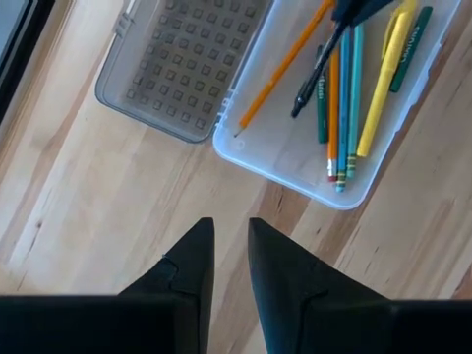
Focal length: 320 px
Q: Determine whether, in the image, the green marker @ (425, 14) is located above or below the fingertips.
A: Above
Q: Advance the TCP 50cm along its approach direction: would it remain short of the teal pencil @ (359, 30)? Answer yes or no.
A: No
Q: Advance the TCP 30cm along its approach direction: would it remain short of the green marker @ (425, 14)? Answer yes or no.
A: No
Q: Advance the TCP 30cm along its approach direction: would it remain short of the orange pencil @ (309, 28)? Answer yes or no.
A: No
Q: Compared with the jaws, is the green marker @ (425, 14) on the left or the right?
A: right
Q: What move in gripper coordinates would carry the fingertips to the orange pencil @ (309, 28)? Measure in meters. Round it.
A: right 0.08, up 0.09, forward 0.22
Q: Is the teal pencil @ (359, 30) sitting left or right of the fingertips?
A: right
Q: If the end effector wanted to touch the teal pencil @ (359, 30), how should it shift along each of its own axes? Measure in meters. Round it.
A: right 0.12, up 0.08, forward 0.21
